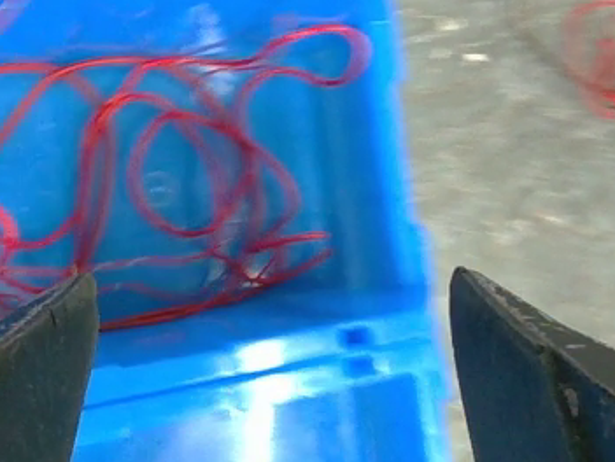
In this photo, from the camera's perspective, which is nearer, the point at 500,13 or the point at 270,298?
the point at 270,298

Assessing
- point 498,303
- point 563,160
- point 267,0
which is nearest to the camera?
point 498,303

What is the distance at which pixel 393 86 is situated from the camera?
323 millimetres

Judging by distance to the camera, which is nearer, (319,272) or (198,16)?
(198,16)

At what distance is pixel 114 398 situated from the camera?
0.217 m

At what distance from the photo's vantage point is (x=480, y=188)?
40.2 centimetres

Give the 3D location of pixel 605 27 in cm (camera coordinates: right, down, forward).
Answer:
(19.1, -13.1, 44.1)

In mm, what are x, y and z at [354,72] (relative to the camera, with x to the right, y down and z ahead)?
(23, -77, 330)

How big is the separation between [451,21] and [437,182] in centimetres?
9.6

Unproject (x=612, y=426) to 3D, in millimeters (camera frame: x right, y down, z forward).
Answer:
(33, 21, 76)

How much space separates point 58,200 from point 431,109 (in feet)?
0.689

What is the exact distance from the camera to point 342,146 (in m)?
0.348

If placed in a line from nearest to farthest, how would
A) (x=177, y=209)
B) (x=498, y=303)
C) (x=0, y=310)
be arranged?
(x=498, y=303)
(x=0, y=310)
(x=177, y=209)

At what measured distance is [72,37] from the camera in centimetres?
28.6

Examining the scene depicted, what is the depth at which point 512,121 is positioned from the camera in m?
0.412

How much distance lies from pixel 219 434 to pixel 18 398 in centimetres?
25.0

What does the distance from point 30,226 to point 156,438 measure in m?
0.116

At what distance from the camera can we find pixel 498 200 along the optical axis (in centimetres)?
40.5

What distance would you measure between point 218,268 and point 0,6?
0.156 metres

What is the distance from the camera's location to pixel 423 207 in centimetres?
38.7

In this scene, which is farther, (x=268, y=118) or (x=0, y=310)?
(x=268, y=118)

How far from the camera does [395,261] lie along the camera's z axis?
0.322m

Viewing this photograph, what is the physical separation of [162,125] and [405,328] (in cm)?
16.0
